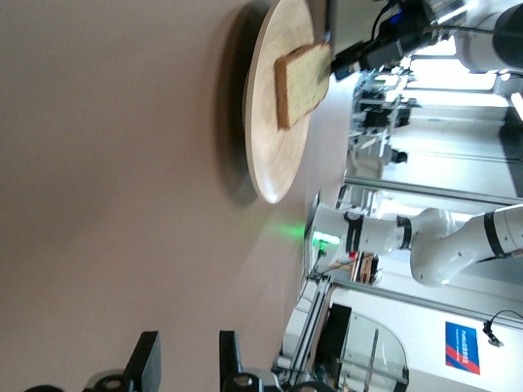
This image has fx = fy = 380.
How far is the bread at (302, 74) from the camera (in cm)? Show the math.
Physical span ≈ 10.8 cm
Edges: (302, 46), (302, 116)
Apparent span = 116 − 46 = 70 px
Distance from the camera = focal length × physical span ÷ apparent span = 380 × 10.8 ÷ 70 = 58.6 cm
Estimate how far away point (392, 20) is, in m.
0.601
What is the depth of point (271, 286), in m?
0.821
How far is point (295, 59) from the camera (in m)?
0.544
